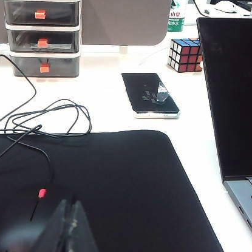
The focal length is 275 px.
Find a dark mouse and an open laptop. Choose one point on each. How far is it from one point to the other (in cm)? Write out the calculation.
Dark mouse: at (23, 221), depth ~ 25.5 cm
Open laptop: at (245, 94), depth ~ 32.1 cm
Gap across the image ~ 26.7 cm
Depth gap = 32.1 - 25.5 = 6.6 cm
Distance = sqrt(gap across the image**2 + depth gap**2) = sqrt(26.7**2 + 6.6**2) = 27.5 cm
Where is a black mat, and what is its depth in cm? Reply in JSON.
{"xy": [82, 184], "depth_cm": 29.9}
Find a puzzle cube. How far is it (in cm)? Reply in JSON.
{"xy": [186, 55], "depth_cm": 57.3}
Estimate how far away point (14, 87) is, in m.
0.510
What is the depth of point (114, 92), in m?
0.506
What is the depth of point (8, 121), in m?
0.412
